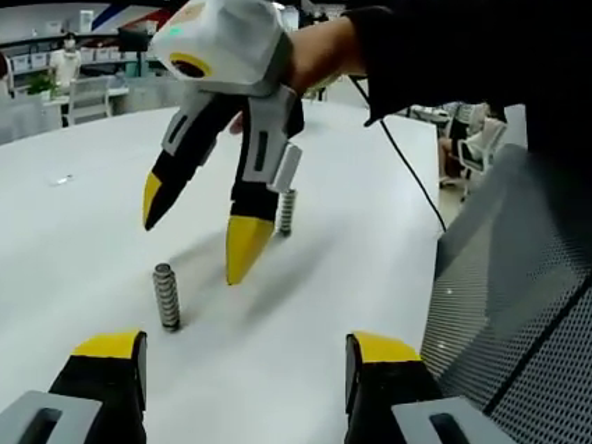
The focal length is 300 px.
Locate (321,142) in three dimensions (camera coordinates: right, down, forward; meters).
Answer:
(0.073, -0.218, 0.795)

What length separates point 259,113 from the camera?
0.187 meters

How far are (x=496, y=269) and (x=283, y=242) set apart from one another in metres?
0.230

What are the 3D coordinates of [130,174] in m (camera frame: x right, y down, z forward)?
(-0.293, -0.082, 0.459)

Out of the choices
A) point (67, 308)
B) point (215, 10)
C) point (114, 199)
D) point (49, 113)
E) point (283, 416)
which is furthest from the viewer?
point (49, 113)

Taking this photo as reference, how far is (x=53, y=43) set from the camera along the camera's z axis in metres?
3.029

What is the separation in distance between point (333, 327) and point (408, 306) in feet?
0.267

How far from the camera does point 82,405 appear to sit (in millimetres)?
43

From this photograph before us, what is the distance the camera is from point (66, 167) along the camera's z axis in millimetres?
464

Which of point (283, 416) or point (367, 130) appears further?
point (367, 130)

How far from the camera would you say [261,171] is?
18.6 centimetres

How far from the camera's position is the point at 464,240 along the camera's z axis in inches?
12.61

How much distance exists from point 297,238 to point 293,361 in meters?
0.169

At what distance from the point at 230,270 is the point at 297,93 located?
0.132m

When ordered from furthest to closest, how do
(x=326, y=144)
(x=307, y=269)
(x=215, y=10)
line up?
(x=326, y=144)
(x=307, y=269)
(x=215, y=10)

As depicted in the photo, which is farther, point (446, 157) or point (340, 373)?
point (446, 157)

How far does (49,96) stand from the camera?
2.178 meters

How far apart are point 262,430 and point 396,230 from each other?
0.308 meters

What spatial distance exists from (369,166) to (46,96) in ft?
11.399

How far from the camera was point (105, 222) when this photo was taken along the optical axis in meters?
0.317

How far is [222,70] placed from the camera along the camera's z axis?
0.155 metres

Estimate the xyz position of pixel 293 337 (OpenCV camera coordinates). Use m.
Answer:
(0.000, 0.089, 0.215)

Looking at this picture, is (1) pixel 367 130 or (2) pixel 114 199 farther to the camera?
(1) pixel 367 130
